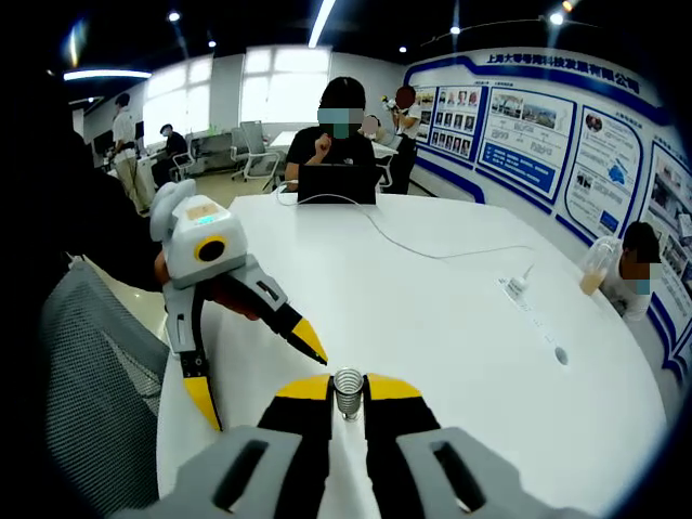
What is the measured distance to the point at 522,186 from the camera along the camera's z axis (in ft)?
5.644

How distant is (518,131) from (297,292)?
2.640m

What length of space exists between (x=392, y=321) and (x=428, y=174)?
12.177ft

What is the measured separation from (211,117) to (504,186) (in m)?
4.985

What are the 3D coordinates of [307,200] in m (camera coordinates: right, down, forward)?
(-0.111, -0.167, 0.627)

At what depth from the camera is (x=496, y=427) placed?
16.5 cm

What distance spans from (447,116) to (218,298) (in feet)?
12.007

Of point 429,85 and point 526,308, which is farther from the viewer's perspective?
point 429,85

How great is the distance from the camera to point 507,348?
26.3 cm

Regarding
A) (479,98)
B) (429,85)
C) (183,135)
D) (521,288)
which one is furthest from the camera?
(183,135)

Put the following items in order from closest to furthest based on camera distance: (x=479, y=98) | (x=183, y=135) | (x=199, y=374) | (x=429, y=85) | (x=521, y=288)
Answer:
(x=199, y=374) < (x=521, y=288) < (x=479, y=98) < (x=429, y=85) < (x=183, y=135)

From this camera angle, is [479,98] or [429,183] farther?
[429,183]

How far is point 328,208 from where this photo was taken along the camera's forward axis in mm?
607

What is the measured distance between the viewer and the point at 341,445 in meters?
0.162

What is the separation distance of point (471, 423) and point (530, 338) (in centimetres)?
20.7

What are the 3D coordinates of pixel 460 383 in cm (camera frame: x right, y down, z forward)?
(14.0, 15.0, 22.2)

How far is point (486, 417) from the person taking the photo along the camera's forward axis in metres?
0.179

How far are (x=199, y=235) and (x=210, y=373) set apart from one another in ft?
0.552

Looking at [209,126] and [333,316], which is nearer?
[333,316]

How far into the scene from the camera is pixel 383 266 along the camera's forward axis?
1.347 feet

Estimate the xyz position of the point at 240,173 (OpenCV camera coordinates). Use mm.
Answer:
(-1872, -1537, 3559)

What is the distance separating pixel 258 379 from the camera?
21.1 centimetres

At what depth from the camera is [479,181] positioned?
2.361 meters
